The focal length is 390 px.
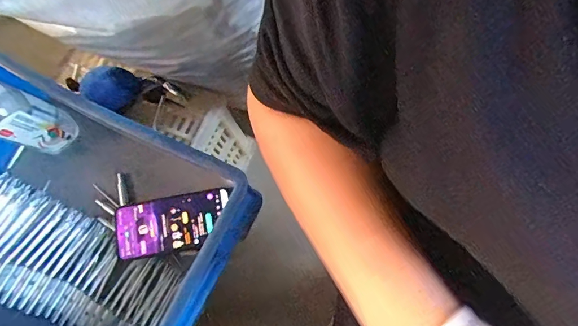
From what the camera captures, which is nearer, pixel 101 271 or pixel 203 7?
pixel 203 7

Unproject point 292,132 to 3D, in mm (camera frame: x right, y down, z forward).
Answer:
(2, -22, 282)

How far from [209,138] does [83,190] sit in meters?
0.20

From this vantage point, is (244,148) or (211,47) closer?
(211,47)

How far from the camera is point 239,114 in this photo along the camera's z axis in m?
0.84

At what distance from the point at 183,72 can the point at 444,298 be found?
1.341 feet

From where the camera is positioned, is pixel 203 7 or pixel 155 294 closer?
pixel 203 7

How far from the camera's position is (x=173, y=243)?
0.54 metres

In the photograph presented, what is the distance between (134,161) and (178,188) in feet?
0.26

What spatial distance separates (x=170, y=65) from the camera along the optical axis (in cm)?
48.0

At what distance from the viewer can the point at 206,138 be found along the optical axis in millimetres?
653

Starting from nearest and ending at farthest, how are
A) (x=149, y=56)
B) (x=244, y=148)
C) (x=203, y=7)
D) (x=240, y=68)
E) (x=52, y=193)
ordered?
(x=203, y=7) → (x=149, y=56) → (x=240, y=68) → (x=52, y=193) → (x=244, y=148)

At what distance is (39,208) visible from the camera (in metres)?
0.58

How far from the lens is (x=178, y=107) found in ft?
2.12

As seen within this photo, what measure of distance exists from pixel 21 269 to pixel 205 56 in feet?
1.20

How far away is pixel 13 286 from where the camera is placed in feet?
1.69

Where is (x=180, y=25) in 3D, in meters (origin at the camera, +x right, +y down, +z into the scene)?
(-0.107, -0.136, 0.389)

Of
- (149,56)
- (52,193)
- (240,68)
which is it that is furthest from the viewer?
(52,193)

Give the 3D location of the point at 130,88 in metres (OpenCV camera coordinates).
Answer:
(-0.249, -0.117, 0.619)

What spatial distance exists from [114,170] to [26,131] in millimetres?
123

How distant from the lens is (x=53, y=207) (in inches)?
23.26

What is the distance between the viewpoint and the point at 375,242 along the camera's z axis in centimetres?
25.2

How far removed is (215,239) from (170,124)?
28.9 centimetres
